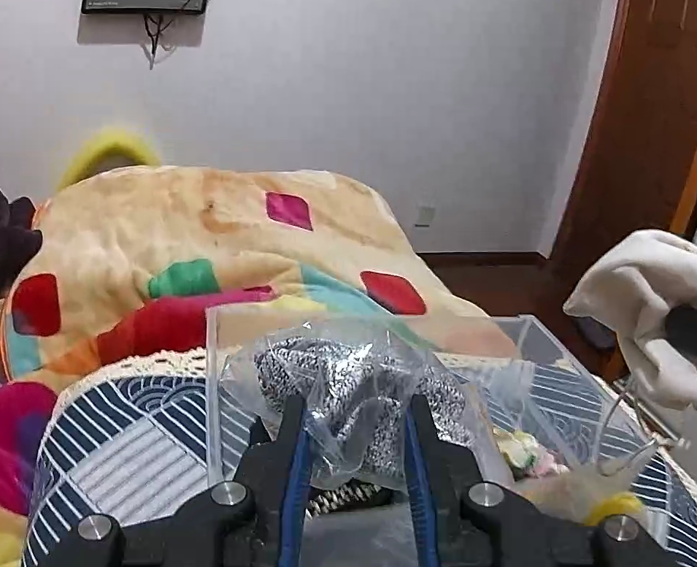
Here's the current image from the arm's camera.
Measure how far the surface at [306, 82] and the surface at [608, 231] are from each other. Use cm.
155.6 cm
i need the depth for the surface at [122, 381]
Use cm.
29.7 cm
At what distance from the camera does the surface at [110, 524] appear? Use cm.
6.5 cm
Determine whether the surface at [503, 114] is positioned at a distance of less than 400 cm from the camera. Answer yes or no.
yes
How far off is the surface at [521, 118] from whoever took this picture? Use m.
1.884 m
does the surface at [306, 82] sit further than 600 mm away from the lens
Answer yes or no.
yes
